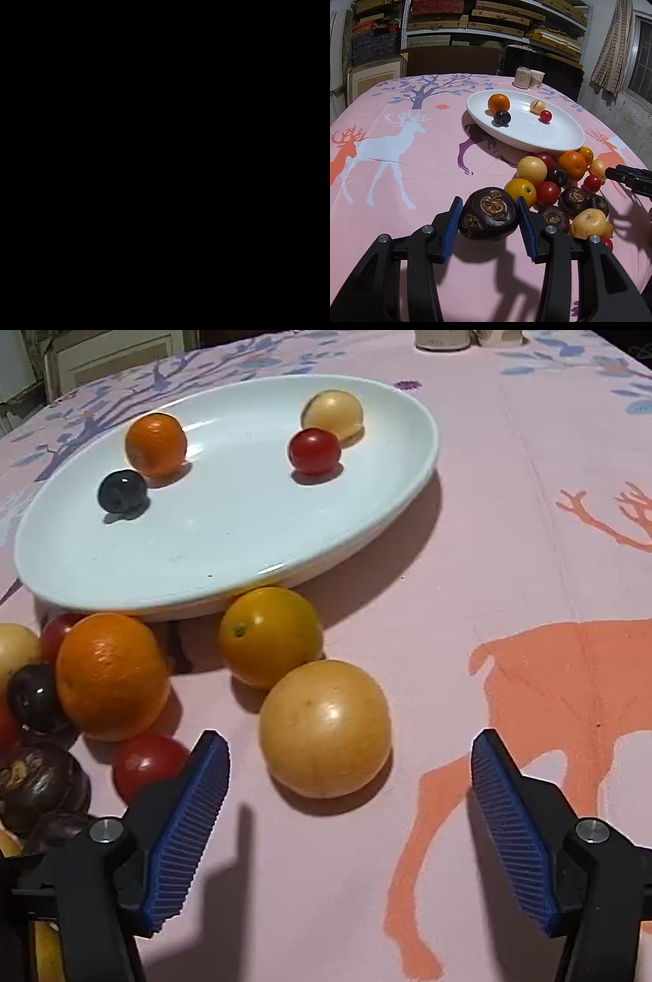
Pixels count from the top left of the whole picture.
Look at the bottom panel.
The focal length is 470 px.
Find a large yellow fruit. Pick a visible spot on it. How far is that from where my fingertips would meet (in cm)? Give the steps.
Where the fingertips would meet: pixel (356, 748), depth ≈ 12.9 cm
Large yellow fruit: pixel (323, 729), depth ≈ 13.1 cm
Ahead = object depth − fingertip depth = 13.1 − 12.9 = 0.2 cm
Right of the fingertips ≈ -0.9 cm
Down from the fingertips ≈ -0.6 cm
Total distance = √(ahead² + right² + down²) = √(0.2² + (-0.9)² + (-0.6)²) = 1.1 cm
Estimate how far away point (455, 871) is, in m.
0.119
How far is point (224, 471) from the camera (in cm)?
29.0
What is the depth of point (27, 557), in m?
0.210
